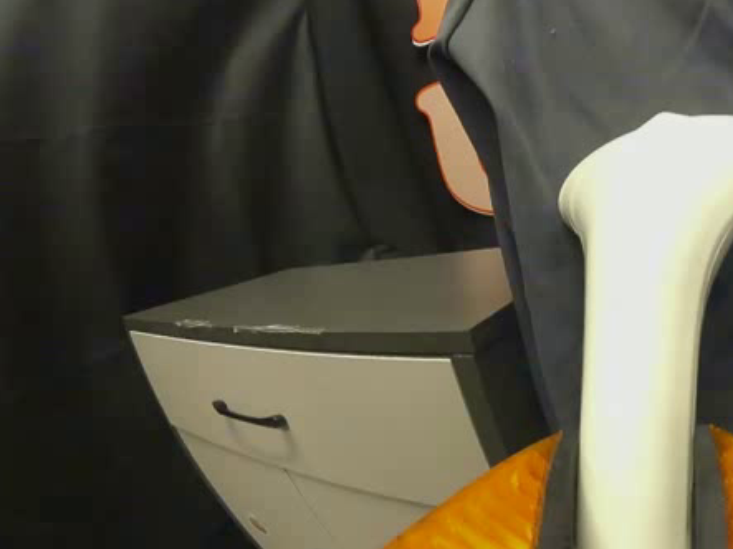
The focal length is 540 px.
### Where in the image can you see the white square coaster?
This photo doesn't show any white square coaster.

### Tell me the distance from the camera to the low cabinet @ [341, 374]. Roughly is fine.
39 centimetres

